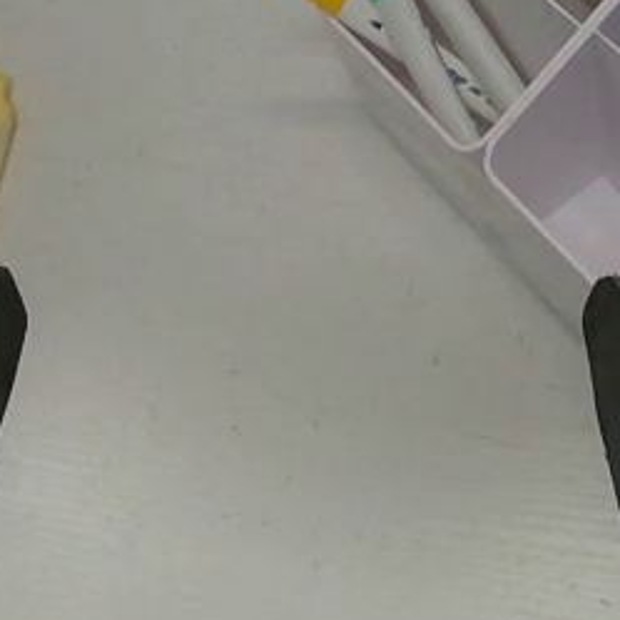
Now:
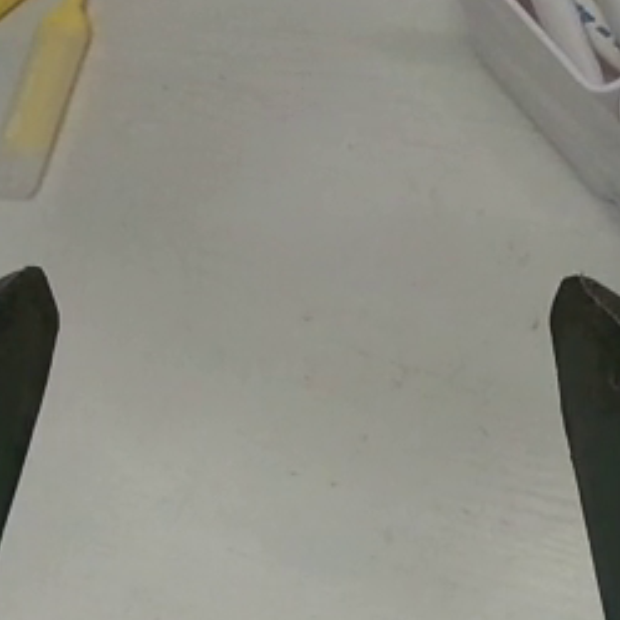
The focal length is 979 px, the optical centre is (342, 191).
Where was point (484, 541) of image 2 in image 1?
[401, 563]
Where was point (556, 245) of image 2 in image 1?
[451, 286]
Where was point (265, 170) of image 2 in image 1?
[185, 237]
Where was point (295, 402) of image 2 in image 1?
[224, 450]
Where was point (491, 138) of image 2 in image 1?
[388, 192]
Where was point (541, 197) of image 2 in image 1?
[435, 244]
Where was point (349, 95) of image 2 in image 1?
[258, 162]
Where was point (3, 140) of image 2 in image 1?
out of view
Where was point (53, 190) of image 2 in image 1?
out of view
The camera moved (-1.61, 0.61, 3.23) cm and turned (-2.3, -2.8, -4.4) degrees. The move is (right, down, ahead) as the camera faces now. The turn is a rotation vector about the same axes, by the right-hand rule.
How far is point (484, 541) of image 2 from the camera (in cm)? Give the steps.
Same point in image 1: (401, 563)
Lens distortion: small
With the camera's turn undone = (401, 563) rotated by (2.3, 2.8, 4.4) degrees = (421, 525)
Shift in x = 421 - 484 = -63 px
Pixels from centre = 421 - 342 = 79 px
Depth = (focal length · move right - pixels from centre · move ahead) / shift = (979 · (-1.61) - 79 · 3.23) / (-63) = (-1576.19 - 255.17) / (-63) = -1831.36 / (-63) = 29.1 cm
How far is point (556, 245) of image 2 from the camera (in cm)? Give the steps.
Same point in image 1: (451, 286)
Lens distortion: small
With the camera's turn undone = (451, 286) rotated by (2.3, 2.8, 4.4) degrees = (493, 257)
Shift in x = 493 - 556 = -63 px
Pixels from centre = 493 - 342 = 151 px
Depth = (focal length · move right - pixels from centre · move ahead) / shift = (979 · (-1.61) - 151 · 3.23) / (-63) = (-1576.19 - 487.73) / (-63) = -2063.92 / (-63) = 32.8 cm
